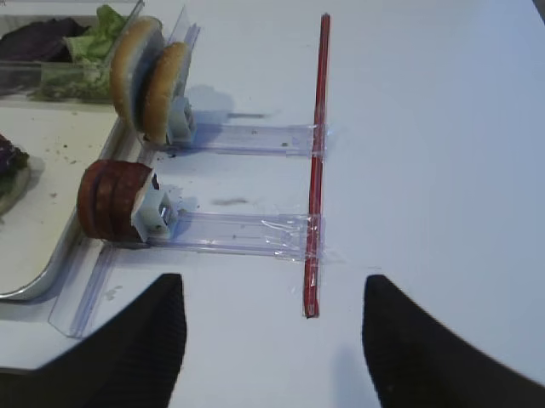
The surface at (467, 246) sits 13.0 in from the camera.
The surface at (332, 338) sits 11.5 in from the camera.
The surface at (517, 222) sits 13.5 in from the camera.
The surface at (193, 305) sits 12.3 in from the camera.
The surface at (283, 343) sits 11.5 in from the camera.
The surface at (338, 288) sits 12.4 in from the camera.
